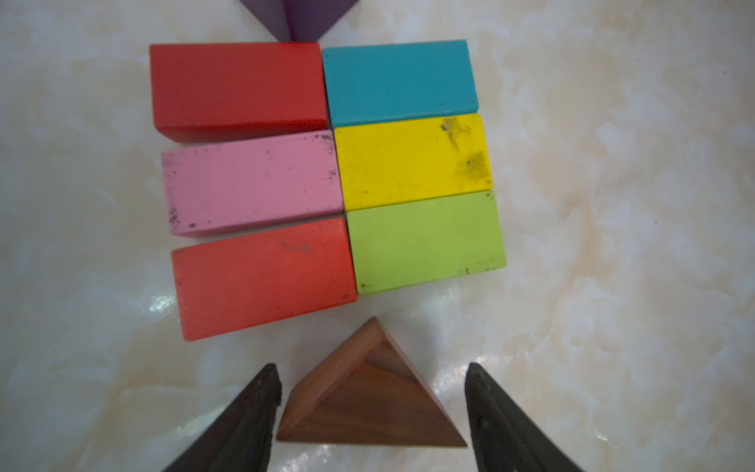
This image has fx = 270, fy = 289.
tool tip to the rectangle at pixel <327, 179>, in tool frame
Answer:
17 millimeters left, 60 millimeters up, 31 millimeters forward
How far to the side of the end effector does the brown wedge at pixel <368, 403> lie?
Answer:
2 millimeters left
How much further along its pointing direction must the tool tip go to reach the level of the purple wedge at pixel <293, 15>?
Answer:
55 millimeters
Should the end effector go left or right so it's aligned with the purple wedge at pixel <293, 15>?
Answer:
left
